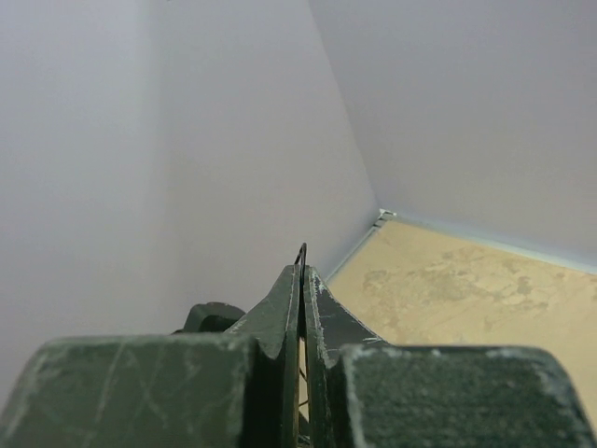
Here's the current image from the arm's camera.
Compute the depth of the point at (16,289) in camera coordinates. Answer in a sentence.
It's roughly 584 millimeters from the lens.
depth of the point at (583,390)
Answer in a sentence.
The camera is 567 millimeters from the point at (583,390).
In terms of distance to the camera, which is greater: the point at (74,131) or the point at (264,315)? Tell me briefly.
The point at (74,131).
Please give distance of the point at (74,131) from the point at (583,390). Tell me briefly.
Roughly 904 millimeters.
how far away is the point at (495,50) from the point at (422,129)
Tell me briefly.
Roughly 229 millimeters in a straight line.
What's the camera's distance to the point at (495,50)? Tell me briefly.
Maybe 600 millimeters.
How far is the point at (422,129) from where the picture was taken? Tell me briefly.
Roughly 810 millimeters from the viewpoint.
